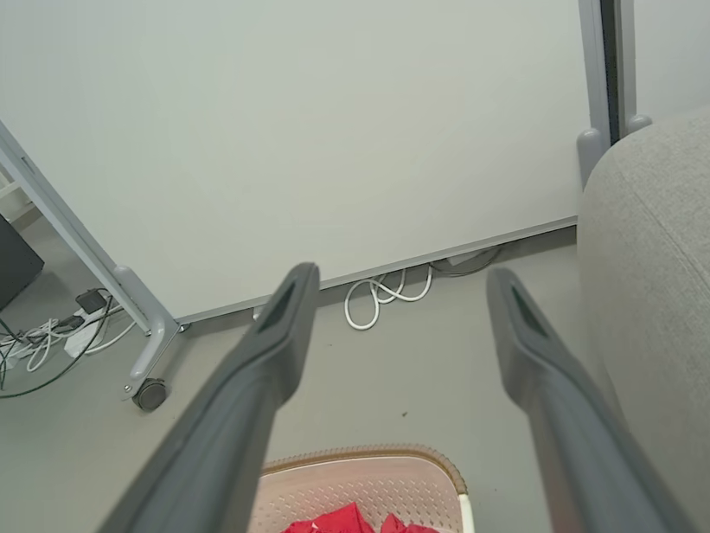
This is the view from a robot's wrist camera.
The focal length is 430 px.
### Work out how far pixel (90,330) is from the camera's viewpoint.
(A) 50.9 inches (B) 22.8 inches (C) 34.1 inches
A

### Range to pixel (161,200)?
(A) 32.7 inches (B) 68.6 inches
A

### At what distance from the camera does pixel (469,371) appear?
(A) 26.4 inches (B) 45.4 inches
A

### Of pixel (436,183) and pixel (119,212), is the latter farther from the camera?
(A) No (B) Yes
B

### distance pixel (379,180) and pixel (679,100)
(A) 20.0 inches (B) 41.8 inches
A

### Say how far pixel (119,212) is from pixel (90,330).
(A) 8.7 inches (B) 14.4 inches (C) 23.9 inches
C

